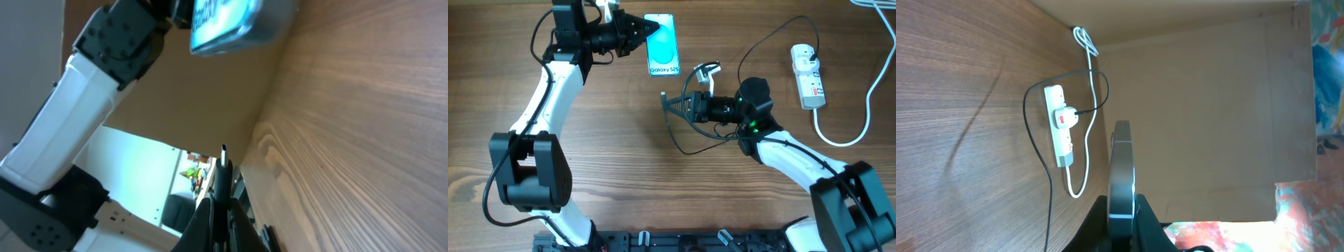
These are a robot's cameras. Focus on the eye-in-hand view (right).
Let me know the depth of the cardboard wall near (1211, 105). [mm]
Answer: 852 mm
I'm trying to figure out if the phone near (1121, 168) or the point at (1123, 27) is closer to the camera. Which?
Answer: the phone near (1121, 168)
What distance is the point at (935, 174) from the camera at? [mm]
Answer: 280 mm
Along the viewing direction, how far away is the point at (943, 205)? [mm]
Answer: 286 mm
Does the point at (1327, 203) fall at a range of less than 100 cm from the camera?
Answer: no
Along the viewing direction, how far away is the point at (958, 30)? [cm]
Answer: 32.7 cm
